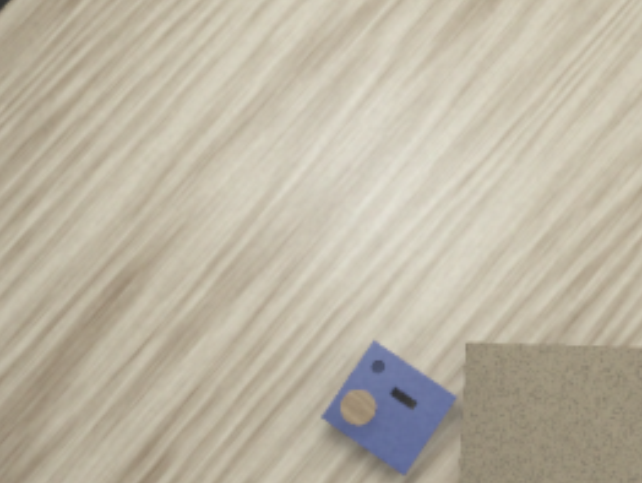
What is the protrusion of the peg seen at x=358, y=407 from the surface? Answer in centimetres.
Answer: roughly 0.7 centimetres
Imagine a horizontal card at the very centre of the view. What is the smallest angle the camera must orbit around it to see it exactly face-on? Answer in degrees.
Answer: roughly 10 deg
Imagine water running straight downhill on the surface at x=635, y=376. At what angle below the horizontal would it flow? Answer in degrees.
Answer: roughly 25 deg
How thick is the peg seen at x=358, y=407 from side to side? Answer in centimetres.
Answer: roughly 2.2 centimetres
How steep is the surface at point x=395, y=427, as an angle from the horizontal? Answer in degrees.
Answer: roughly 0 deg
